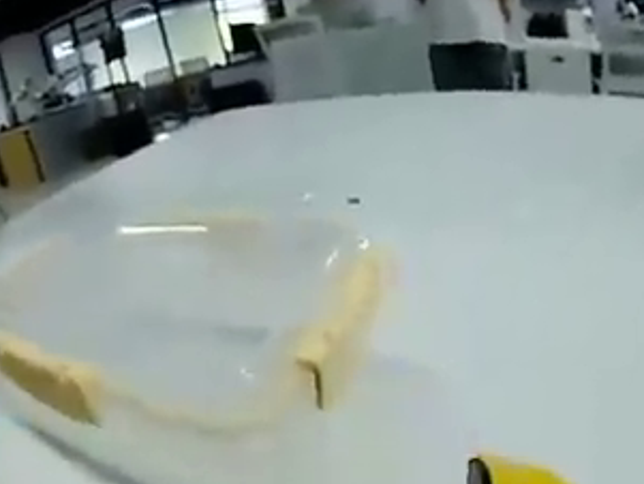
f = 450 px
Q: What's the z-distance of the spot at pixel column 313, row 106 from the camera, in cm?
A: 89.9 cm
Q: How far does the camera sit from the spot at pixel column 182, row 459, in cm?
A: 17.0 cm
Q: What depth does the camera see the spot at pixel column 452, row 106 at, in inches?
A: 29.1 in
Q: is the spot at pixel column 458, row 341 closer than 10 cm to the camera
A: No
